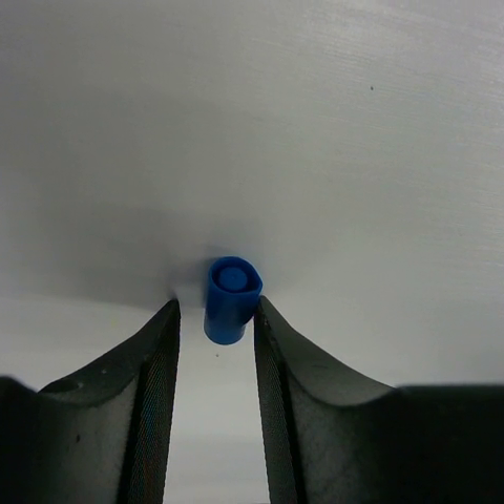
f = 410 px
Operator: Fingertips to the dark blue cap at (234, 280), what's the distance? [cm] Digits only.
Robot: 2.5
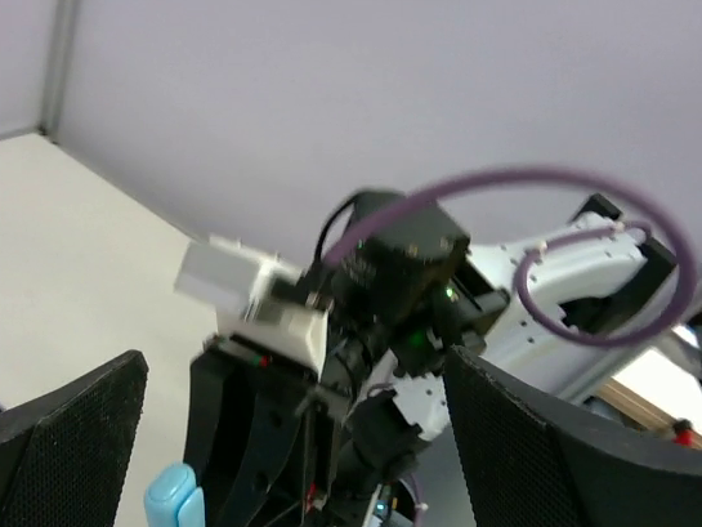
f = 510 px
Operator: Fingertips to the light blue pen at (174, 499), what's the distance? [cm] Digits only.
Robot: 8.4
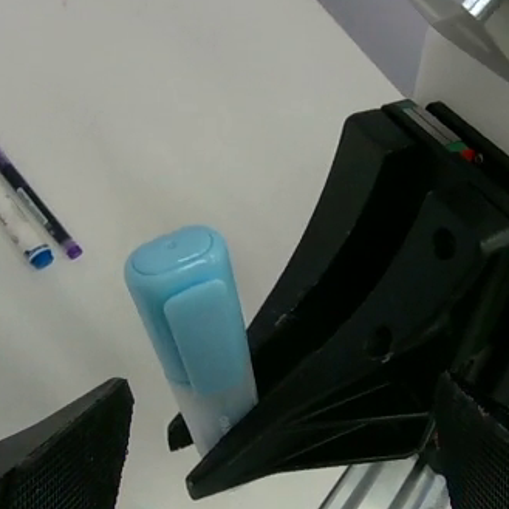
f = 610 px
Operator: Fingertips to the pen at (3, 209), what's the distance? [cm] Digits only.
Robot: 30.5
